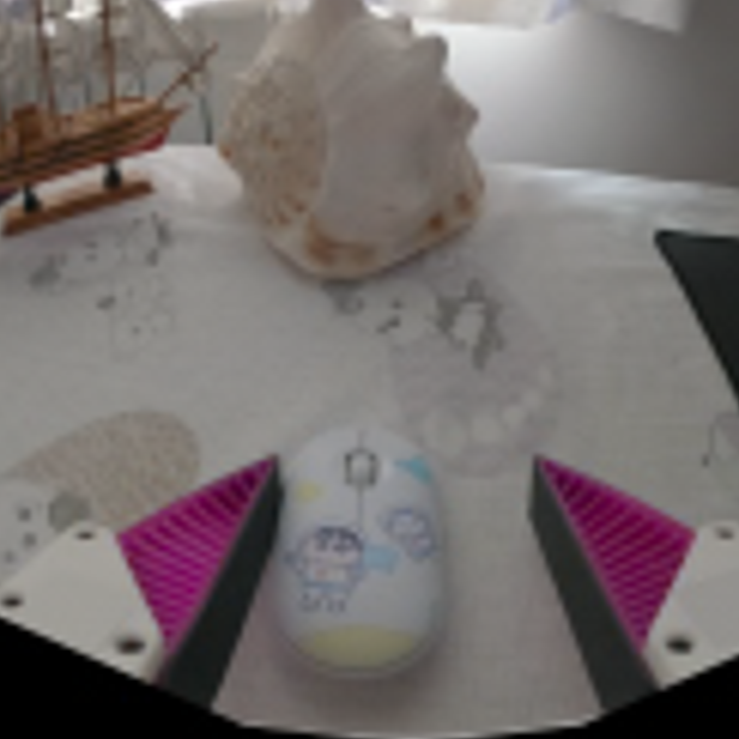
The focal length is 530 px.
Point (620, 93) is at a depth of 56.5 cm.
Measured from the camera, point (427, 439) is 23.6 cm away.
The distance from the camera to point (299, 269) is 31.8 cm.
